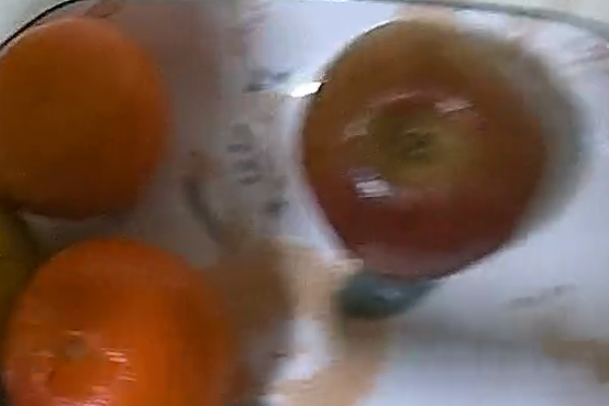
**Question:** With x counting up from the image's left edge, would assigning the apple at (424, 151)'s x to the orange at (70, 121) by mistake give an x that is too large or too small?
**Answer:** too large

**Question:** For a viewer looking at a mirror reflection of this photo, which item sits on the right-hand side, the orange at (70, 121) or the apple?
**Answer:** the orange

